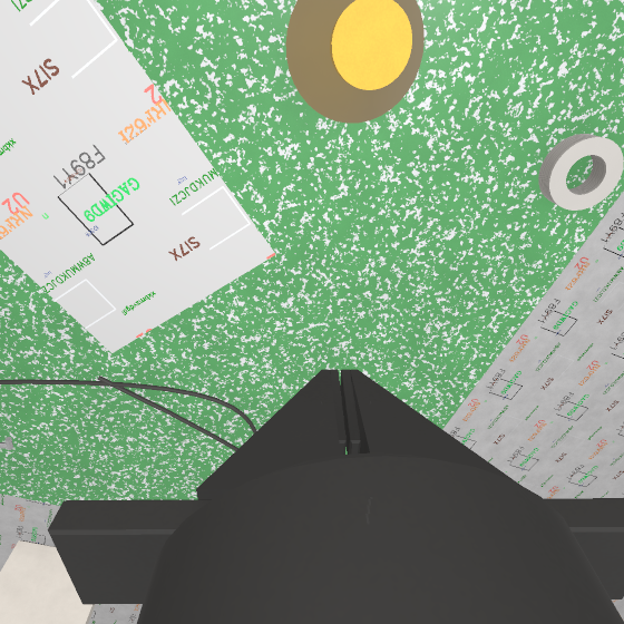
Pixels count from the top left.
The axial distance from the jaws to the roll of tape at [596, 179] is 27.5 cm.
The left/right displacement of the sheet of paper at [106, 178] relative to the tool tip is 17.7 cm left.
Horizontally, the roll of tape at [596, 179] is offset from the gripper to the right.
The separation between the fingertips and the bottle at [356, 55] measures 12.4 cm.
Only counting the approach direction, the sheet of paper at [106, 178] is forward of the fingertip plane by 28.4 cm.
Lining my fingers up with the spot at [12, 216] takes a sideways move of 26.6 cm left.
